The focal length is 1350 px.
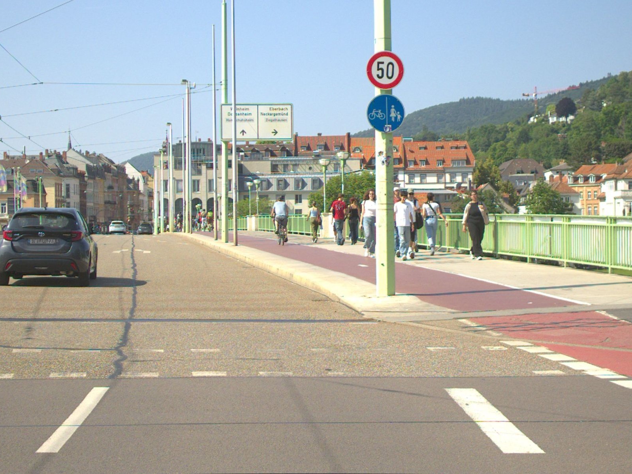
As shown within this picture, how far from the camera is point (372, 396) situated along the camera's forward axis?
1076 cm

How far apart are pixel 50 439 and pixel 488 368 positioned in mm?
5216

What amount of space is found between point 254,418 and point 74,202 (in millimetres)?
15969

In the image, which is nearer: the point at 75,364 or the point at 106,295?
the point at 75,364

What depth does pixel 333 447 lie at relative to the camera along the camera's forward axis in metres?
8.47

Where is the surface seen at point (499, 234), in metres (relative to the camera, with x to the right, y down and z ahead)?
(4.45, -0.05, 32.93)

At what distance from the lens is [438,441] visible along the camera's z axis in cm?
877

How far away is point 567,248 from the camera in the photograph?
27.6 metres

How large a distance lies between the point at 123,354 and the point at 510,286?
9643 millimetres

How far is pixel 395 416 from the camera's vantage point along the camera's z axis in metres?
9.68

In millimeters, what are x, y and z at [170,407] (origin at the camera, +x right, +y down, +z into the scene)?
(-1084, 1265, 10070)

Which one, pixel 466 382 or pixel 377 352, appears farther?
pixel 377 352

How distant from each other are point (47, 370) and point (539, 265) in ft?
52.2

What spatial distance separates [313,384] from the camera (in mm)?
11306

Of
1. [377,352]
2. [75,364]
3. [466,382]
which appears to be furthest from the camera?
[377,352]

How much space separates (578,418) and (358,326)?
7004 mm

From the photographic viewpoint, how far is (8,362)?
12.7 meters

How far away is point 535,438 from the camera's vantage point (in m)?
9.02

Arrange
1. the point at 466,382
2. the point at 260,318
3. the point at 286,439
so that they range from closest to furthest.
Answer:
the point at 286,439 → the point at 466,382 → the point at 260,318

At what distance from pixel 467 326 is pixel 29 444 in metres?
9.11

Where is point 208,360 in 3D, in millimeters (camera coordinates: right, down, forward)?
(-1035, 1178, 13045)

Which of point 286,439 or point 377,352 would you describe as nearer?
point 286,439

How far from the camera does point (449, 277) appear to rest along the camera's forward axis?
23687 millimetres
